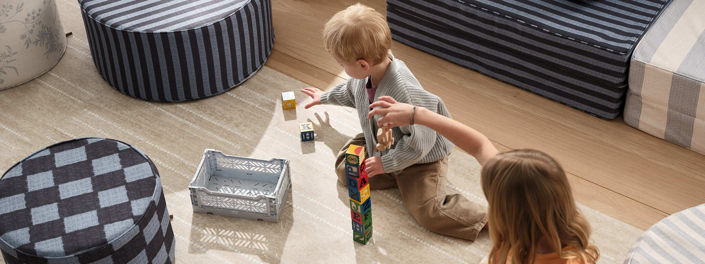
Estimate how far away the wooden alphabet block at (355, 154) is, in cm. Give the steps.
Opposite edges: (355, 145), (355, 164)
Physical size ≈ 5.2 cm
Apparent size = 164 − 145 = 19 px
Focal length ≈ 590 px
Distance = focal length × physical size ÷ apparent size = 590 × 5.2 ÷ 19 = 161.5 cm
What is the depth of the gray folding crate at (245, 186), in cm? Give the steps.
Opposite edges: (191, 180), (287, 193)
Physical size ≈ 32.5 cm
Apparent size = √((287 − 191)² + (193 − 180)²) = 97 px
Distance = focal length × physical size ÷ apparent size = 590 × 32.5 ÷ 97 = 197.7 cm
